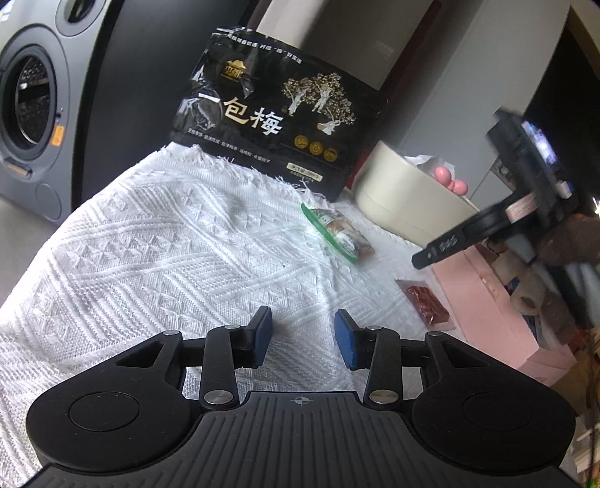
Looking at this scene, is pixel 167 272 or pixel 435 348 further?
pixel 167 272

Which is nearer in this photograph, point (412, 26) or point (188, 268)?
point (188, 268)

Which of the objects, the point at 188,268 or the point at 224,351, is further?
the point at 188,268

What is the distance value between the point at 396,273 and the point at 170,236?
8.94 inches

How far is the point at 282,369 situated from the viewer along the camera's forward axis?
0.14 m

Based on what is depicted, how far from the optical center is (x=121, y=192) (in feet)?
0.60

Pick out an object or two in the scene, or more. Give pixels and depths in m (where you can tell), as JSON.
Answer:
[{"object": "large black snack bag", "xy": [270, 120], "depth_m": 0.308}, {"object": "washing machine", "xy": [30, 101]}, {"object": "green-edged snack packet", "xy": [339, 235], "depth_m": 0.256}, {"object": "white woven cloth", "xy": [158, 240], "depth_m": 0.169}, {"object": "small red packet", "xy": [428, 304], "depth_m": 0.263}, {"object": "pink box", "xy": [484, 312], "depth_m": 0.244}]

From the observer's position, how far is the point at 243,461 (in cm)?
4.2

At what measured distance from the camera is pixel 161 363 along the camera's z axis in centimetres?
7.1

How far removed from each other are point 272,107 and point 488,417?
0.34m

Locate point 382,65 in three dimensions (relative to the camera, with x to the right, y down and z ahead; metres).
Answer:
(0.266, -0.591, 0.739)

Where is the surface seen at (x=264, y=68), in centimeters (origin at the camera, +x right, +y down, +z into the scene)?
(-4.2, -21.0, 27.8)

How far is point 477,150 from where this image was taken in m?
0.98

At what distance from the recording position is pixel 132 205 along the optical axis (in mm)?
179

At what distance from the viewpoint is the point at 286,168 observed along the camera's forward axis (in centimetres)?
32.9

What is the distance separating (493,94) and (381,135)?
21.88 inches

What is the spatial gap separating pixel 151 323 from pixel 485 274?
0.31 metres

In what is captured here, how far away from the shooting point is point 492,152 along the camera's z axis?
3.183ft
